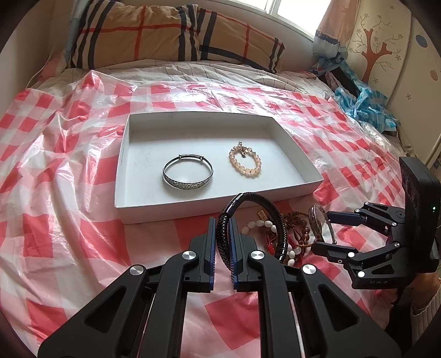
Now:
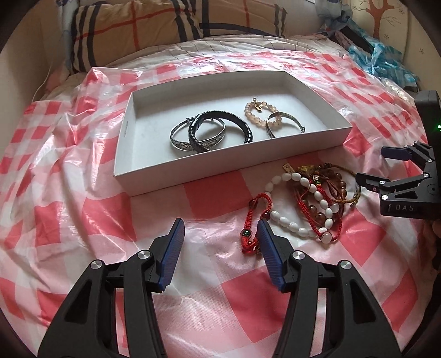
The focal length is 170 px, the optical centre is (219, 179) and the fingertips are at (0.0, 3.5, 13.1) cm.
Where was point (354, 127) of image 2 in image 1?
[325, 178]
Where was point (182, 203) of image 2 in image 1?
[172, 238]
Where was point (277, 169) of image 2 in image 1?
[253, 215]
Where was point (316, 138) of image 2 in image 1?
[289, 190]
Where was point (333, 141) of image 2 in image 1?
[304, 192]
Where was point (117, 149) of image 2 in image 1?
[116, 178]
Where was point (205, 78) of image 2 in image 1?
[199, 114]
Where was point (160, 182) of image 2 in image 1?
[154, 217]
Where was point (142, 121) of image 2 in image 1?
[135, 147]
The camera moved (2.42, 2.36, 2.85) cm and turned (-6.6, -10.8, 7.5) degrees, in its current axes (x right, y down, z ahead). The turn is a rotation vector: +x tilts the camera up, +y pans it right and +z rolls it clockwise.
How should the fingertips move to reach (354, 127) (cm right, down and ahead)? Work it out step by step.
Match in image 1: (325, 178)
Lens distortion: too large to triangulate
Depth: about 20.3 cm
Right of the camera: about 22.3 cm
Down from the camera: about -8.5 cm
Offset = (right, down, depth) - fingertips = (22.3, -8.5, 20.3) - (0.0, 3.5, 13.1) = (22.3, -12.0, 7.2) cm
Between the fingers? no
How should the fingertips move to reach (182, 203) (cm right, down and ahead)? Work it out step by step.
Match in image 1: (172, 238)
Lens distortion: too large to triangulate
Depth: about 15.1 cm
Right of the camera = (x - centre x) * depth / focal length = (182 - 219) * 15.1 / 170 = -3.3 cm
Down from the camera = (y - centre y) * depth / focal length = (203 - 179) * 15.1 / 170 = 2.1 cm
Offset = (right, down, depth) - fingertips = (-3.3, 2.1, 15.1) - (0.0, 3.5, 13.1) = (-3.3, -1.4, 2.0) cm
Between the fingers? no
